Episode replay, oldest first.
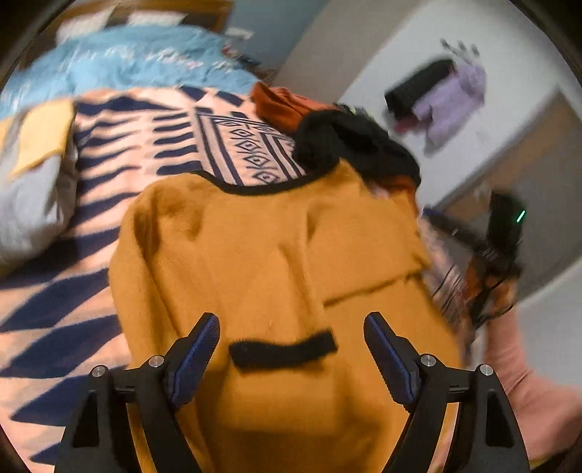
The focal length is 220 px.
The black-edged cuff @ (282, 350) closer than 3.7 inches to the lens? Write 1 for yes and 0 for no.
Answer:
0
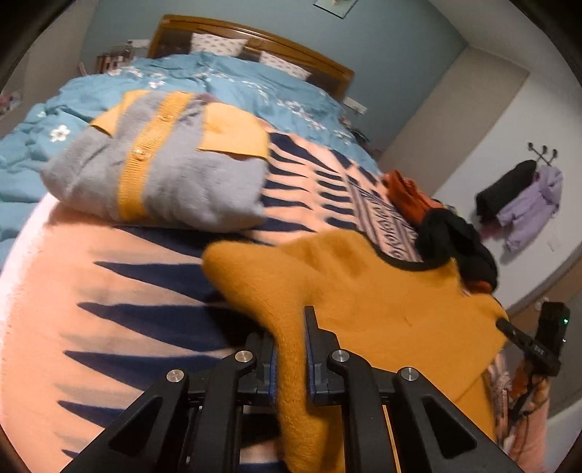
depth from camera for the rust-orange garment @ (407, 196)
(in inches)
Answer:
16.0 inches
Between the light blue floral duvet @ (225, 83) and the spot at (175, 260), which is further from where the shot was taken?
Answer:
the light blue floral duvet @ (225, 83)
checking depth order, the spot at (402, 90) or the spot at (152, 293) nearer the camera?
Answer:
the spot at (152, 293)
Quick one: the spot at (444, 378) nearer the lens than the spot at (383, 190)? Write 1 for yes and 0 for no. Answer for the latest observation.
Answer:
1
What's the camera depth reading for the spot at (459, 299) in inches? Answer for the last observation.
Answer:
11.4 inches
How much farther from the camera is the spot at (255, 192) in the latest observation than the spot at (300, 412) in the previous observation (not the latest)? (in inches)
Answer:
1.6 inches
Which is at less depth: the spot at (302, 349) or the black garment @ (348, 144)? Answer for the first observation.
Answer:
the spot at (302, 349)
